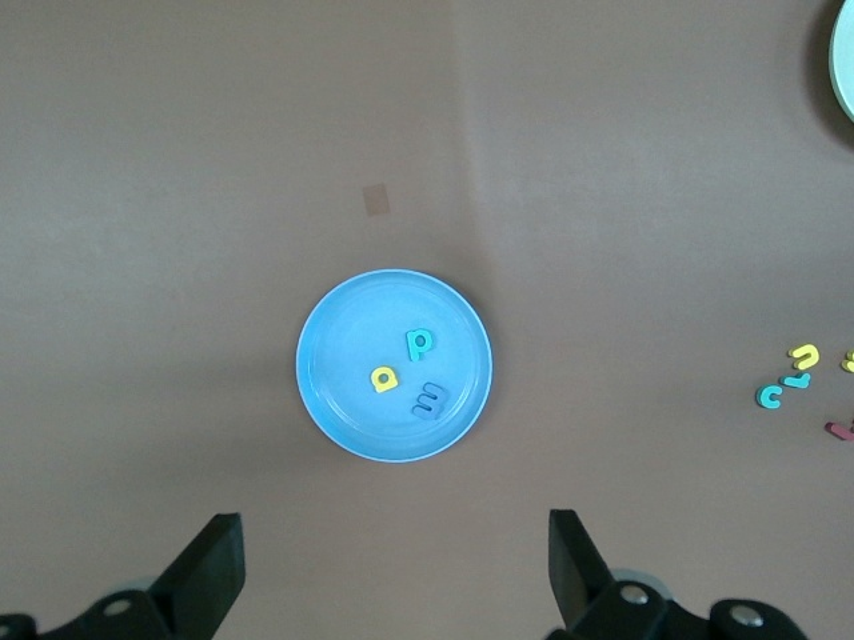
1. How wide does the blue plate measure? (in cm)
20.0 cm
